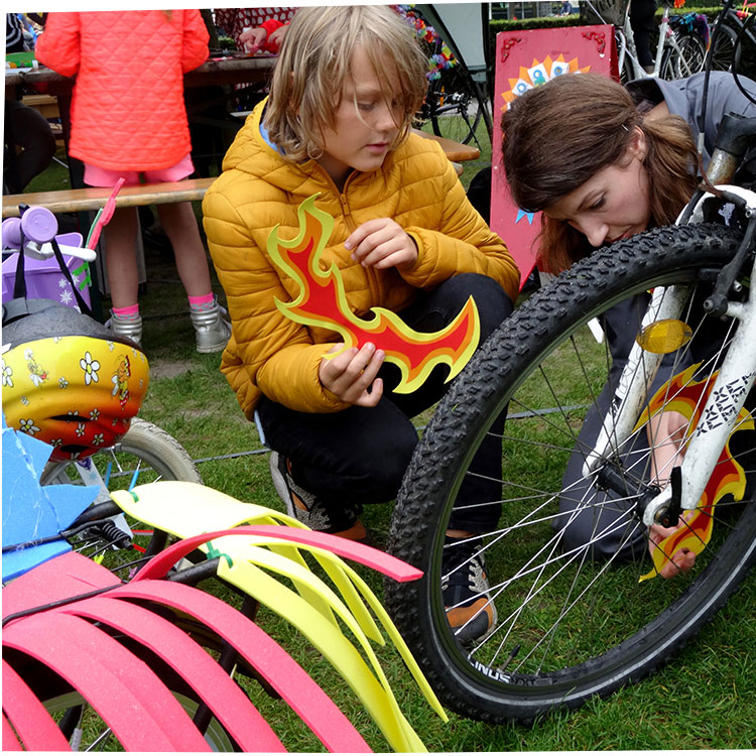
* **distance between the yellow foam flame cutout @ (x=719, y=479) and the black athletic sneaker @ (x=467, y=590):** 0.37 meters
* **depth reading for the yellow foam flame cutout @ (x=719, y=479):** 1.81 meters
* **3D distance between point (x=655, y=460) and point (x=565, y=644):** 0.28 meters
